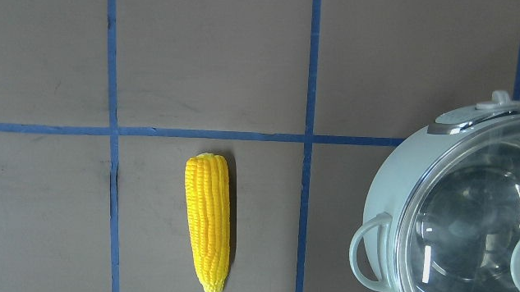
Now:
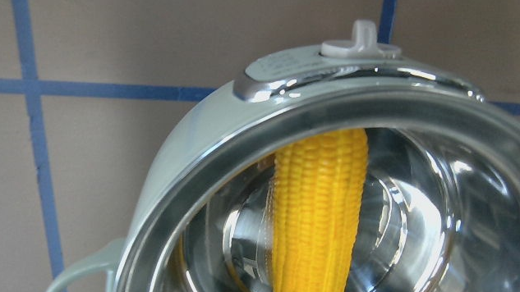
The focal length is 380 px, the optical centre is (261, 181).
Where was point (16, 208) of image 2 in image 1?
[285, 209]
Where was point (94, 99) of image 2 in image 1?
[341, 145]
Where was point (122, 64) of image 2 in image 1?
[359, 126]
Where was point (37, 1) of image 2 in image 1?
[319, 94]
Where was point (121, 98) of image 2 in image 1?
[356, 144]
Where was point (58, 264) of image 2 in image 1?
[302, 248]
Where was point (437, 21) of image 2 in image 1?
out of view
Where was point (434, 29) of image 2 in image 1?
out of view
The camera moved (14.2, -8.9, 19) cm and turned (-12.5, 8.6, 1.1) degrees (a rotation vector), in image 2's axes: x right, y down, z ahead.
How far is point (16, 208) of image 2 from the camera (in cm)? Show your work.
Match in image 1: (285, 209)
Lens distortion: small
Corrected for the turn = (285, 209) rotated by (12.5, -8.6, -1.1) degrees = (227, 126)
Parallax in x = 227 - 16 = 211 px
Pixels from centre = 227 - 261 = -34 px
Depth = (focal length · move right - pixels from centre · move ahead) / parallax = (380 · 14.2 - (-34) · 19) / 211 = (5396 - (-646)) / 211 = 6042 / 211 = 28.6 cm
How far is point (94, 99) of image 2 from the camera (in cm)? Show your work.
Match in image 1: (341, 145)
Lens distortion: small
Corrected for the turn = (341, 145) rotated by (12.5, -8.6, -1.1) degrees = (283, 59)
Parallax in x = 283 - 94 = 189 px
Pixels from centre = 283 - 261 = 22 px
Depth = (focal length · move right - pixels from centre · move ahead) / parallax = (380 · 14.2 - 22 · 19) / 189 = (5396 - 418) / 189 = 4978 / 189 = 26.3 cm
